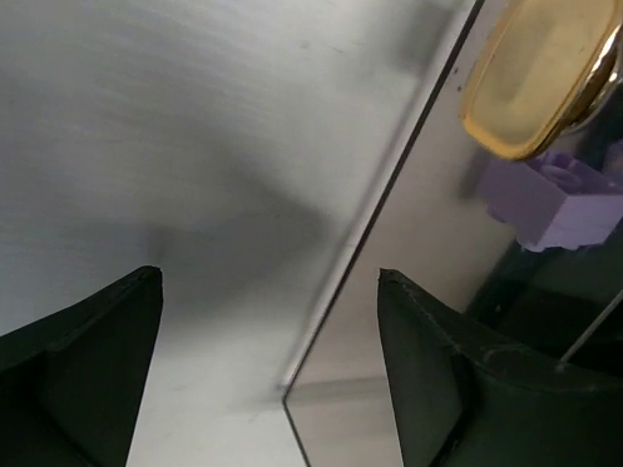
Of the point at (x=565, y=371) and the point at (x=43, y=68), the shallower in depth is the point at (x=565, y=371).
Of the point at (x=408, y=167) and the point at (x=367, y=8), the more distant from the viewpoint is the point at (x=408, y=167).
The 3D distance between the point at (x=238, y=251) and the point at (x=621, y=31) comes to 114 millimeters.
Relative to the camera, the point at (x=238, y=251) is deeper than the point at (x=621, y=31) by 71 millimeters.
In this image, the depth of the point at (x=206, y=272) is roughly 160 millimeters.
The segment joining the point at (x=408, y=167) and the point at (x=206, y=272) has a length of 76 millimeters.
